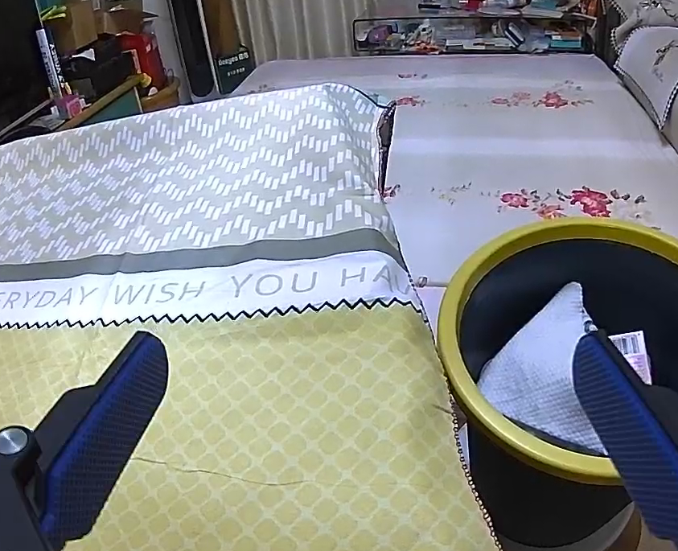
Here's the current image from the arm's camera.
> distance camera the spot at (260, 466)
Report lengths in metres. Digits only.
0.21
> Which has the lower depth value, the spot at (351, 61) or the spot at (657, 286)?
spot at (657, 286)
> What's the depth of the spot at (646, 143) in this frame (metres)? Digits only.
1.36
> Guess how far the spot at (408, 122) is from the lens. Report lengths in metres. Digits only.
1.67
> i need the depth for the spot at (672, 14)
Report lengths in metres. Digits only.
1.45
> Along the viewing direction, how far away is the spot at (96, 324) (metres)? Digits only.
0.30
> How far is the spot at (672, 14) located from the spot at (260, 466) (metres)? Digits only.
2.16
